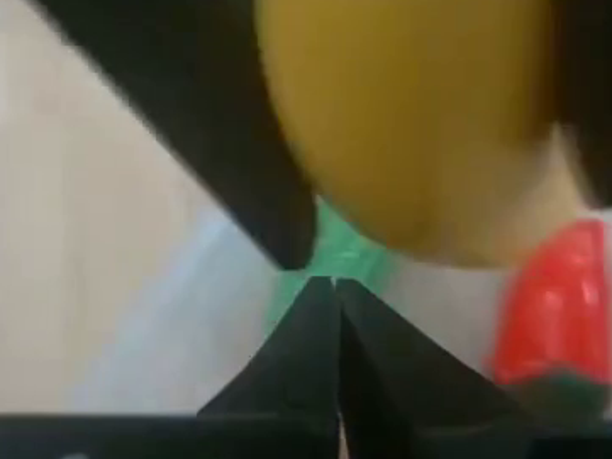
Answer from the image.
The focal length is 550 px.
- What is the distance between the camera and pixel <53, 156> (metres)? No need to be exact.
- It's roughly 0.24 metres from the lens.
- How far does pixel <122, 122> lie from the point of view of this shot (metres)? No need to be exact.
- Roughly 0.25 metres.
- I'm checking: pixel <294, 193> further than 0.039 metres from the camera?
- Yes
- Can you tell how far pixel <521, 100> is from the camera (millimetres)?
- About 63 millimetres.
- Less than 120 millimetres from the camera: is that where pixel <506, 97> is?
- Yes
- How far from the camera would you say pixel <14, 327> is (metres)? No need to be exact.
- Roughly 0.19 metres from the viewpoint.
